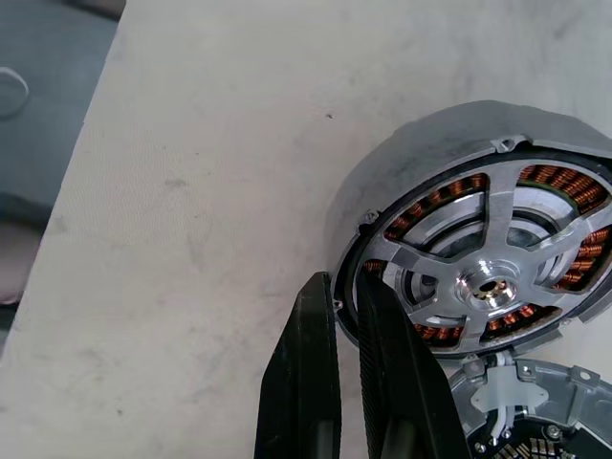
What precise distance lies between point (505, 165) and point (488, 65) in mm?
92

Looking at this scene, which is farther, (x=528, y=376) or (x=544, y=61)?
(x=544, y=61)

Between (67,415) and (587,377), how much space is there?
183 millimetres

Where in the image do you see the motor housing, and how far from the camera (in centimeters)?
(402,167), 9.8 centimeters

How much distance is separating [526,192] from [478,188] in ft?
0.04

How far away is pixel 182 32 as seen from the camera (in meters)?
0.13

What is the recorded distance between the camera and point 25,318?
137 mm

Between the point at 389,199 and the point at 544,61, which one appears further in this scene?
the point at 544,61

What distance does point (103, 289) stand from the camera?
14.1 cm

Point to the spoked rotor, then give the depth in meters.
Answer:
[489, 284], 0.106 meters

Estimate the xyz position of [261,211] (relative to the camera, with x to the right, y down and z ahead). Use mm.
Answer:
(-15, -7, 148)

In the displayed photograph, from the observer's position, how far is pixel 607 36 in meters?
0.17

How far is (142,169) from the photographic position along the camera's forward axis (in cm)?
13.7

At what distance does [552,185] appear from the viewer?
9.1cm

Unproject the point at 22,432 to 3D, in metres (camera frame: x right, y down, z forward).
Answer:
(-0.105, 0.077, 0.144)

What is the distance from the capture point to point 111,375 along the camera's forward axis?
0.482 ft

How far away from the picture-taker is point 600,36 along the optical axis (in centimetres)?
16.4

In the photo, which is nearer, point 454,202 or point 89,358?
point 454,202

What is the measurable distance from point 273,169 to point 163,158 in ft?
0.13
